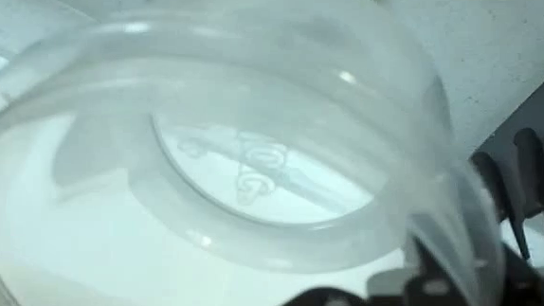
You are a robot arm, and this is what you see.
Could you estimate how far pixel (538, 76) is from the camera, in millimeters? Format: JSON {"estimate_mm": 786}
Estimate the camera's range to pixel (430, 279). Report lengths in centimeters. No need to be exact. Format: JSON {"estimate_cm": 13}
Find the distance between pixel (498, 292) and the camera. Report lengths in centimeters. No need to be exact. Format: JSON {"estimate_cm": 13}
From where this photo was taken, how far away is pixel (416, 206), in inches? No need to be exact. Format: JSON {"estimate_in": 5}
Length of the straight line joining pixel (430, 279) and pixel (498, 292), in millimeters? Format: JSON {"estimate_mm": 14}
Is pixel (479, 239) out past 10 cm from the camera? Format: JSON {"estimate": true}
